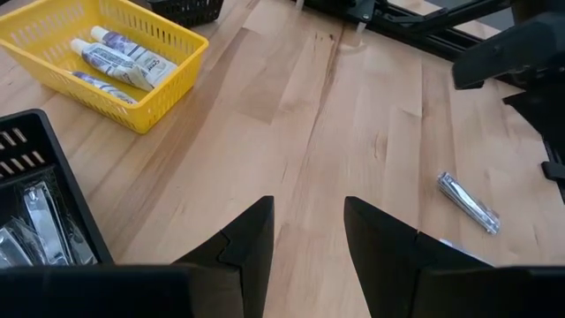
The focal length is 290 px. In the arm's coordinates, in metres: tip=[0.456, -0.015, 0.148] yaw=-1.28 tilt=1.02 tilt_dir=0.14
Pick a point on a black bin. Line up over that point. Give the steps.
Black bin: at (32, 155)
Where the gripper would land: (254, 296)
Error right in the picture ≈ -0.188 m
Error up in the picture ≈ 0.089 m
Picture right, in the arm's axes = (cos(yaw), sin(yaw)) = (cos(-1.28), sin(-1.28)) = (0.287, -0.958)
Picture up, in the arm's axes = (-sin(yaw), cos(yaw)) = (0.958, 0.287)
Move = error right × picture right + error up × picture up = -0.188 × (0.287, -0.958) + 0.089 × (0.958, 0.287) = (0.031, 0.206) m
Goal = tip + move = (0.456, -0.015) + (0.031, 0.206) = (0.487, 0.191) m
Length of the move = √(0.031² + 0.206²) = 0.208 m
Lined up before the move (within 0.02 m)? 0.208 ≥ 0.02, so no
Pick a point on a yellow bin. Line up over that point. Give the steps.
Yellow bin: at (40, 27)
Where the gripper would land: (254, 296)
Error right in the picture ≈ -0.227 m
Error up in the picture ≈ 0.212 m
Picture right, in the arm's axes = (cos(yaw), sin(yaw)) = (cos(-1.28), sin(-1.28)) = (0.287, -0.958)
Picture up, in the arm's axes = (-sin(yaw), cos(yaw)) = (0.958, 0.287)
Move = error right × picture right + error up × picture up = -0.227 × (0.287, -0.958) + 0.212 × (0.958, 0.287) = (0.138, 0.278) m
Goal = tip + move = (0.456, -0.015) + (0.138, 0.278) = (0.594, 0.263) m
Length of the move = √(0.138² + 0.278²) = 0.310 m
Lined up before the move (within 0.02 m)? 0.310 ≥ 0.02, so no
